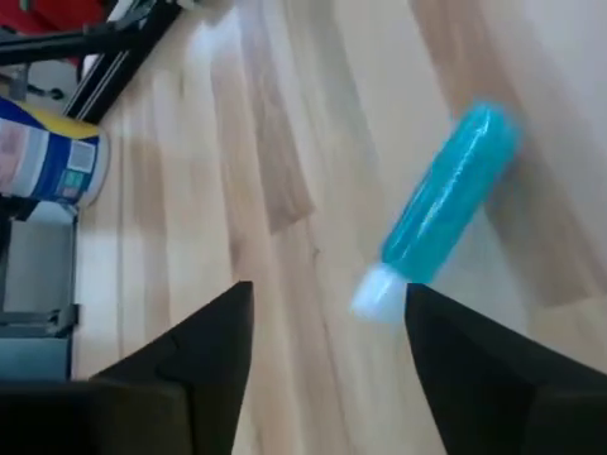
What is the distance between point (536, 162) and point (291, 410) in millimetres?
175

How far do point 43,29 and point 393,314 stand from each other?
5.449ft

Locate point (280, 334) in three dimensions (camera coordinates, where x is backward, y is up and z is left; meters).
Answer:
(-0.246, -0.064, 0.014)

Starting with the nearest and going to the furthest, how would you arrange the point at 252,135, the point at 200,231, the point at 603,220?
the point at 603,220, the point at 252,135, the point at 200,231

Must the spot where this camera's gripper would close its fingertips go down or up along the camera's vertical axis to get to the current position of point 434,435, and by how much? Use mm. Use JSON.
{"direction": "down", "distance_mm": 68}

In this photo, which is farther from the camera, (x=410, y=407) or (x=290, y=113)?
(x=290, y=113)

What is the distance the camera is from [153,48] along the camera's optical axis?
458 millimetres

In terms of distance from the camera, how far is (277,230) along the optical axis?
262 mm

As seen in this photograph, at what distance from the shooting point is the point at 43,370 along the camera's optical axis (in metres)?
0.504

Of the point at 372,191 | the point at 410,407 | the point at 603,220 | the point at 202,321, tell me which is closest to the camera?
the point at 202,321

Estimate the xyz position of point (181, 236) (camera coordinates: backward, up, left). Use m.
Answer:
(-0.345, -0.008, 0.104)

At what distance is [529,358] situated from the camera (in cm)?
6.6

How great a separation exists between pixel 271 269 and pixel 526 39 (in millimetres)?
178

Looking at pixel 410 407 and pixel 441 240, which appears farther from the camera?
pixel 410 407

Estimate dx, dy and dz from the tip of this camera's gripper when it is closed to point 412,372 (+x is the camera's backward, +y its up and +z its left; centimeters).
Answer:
(-7.4, -4.6, -4.2)

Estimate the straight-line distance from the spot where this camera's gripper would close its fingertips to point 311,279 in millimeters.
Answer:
126

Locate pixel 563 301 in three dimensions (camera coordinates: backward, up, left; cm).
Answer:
(-14.9, -2.7, -9.3)

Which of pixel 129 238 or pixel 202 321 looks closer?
pixel 202 321

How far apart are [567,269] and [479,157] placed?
0.168 feet

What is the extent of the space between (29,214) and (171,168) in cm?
52.7

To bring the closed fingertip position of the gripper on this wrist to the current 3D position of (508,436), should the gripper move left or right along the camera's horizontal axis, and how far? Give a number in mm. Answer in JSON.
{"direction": "right", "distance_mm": 25}

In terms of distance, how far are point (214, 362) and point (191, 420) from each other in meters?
0.011

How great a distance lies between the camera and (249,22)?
1.072ft

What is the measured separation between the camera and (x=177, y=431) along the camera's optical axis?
5.5 centimetres

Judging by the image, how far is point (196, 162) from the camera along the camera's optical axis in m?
0.348

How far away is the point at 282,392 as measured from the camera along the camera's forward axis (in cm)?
23.6

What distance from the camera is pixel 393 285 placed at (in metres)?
0.184
